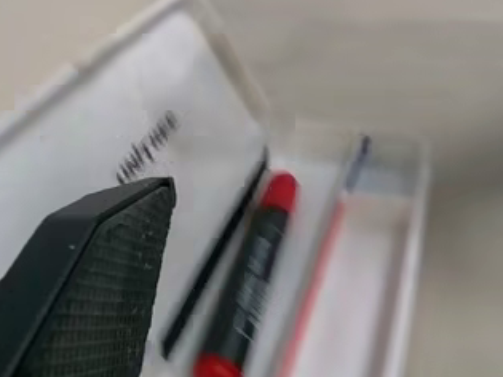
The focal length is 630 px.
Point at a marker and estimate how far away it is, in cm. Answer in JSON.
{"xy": [224, 353], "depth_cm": 21.6}
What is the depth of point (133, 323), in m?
0.084
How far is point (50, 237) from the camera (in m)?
0.073
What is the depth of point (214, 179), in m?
0.281
